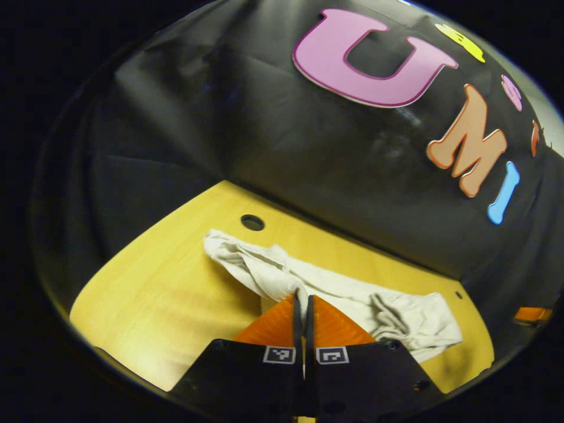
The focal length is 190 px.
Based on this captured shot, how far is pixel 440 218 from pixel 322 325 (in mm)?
488

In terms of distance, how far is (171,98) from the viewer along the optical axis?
30.9 cm

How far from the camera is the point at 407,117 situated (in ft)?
0.864

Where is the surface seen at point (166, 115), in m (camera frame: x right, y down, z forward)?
(-0.288, -0.259, 0.332)

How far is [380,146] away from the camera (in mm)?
320

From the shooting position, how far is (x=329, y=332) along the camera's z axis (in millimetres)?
81

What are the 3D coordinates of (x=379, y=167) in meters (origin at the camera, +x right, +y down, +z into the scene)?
(0.202, -0.108, 0.345)

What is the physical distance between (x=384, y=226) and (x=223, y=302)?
41.4cm

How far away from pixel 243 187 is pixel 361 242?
363 millimetres

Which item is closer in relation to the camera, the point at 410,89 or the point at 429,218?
the point at 410,89

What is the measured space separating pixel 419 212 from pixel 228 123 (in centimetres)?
51.6

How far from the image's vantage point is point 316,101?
0.300 metres

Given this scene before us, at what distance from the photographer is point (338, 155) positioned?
0.357 metres

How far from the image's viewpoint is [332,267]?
0.356 m

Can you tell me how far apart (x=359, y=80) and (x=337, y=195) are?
0.957ft

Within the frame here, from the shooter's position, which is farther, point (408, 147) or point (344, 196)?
point (344, 196)

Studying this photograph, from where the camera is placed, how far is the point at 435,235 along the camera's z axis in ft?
1.315

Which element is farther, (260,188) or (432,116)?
(260,188)

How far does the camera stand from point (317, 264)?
350mm

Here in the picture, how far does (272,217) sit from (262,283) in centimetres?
29.2

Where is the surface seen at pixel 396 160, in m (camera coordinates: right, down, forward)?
(0.234, -0.124, 0.326)
